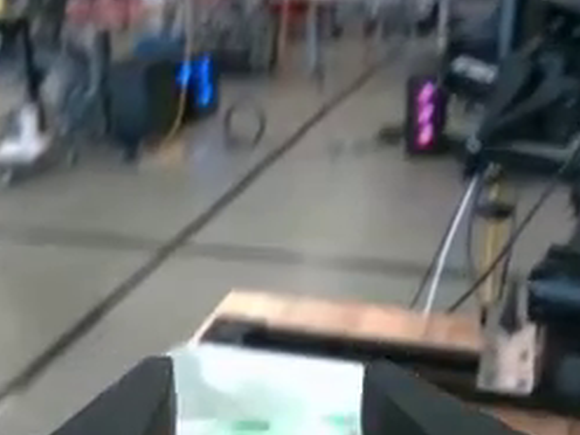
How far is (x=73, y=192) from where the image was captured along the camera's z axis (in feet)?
13.128

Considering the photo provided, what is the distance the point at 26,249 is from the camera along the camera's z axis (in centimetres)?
329.4

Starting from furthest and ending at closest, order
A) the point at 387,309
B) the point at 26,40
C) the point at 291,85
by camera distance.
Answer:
the point at 291,85
the point at 26,40
the point at 387,309

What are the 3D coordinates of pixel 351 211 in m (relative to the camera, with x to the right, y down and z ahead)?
(0.275, -0.022, 3.622)

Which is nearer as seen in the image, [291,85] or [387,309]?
[387,309]

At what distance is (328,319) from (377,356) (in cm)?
10.2

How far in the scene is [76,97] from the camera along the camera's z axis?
4.724 meters

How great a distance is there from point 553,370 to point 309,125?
4.472 meters

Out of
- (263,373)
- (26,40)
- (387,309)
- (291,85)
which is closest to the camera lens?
(263,373)

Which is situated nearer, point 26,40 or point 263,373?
point 263,373

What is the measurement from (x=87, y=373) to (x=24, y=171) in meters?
2.311

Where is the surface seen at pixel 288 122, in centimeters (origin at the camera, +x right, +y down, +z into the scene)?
(-2.8, -63.1, 518.6)

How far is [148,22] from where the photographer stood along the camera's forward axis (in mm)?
5119

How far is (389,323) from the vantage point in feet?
2.939

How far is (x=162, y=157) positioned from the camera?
453.3cm

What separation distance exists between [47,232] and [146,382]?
355.9cm

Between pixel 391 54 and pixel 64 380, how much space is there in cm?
402.9

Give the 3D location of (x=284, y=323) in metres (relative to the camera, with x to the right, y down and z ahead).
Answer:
(-0.010, 0.127, 0.899)

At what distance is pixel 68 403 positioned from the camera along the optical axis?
2192 mm

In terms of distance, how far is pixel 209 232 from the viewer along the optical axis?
3418 mm

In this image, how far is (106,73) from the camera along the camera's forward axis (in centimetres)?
449.2

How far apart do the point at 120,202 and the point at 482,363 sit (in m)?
3.268
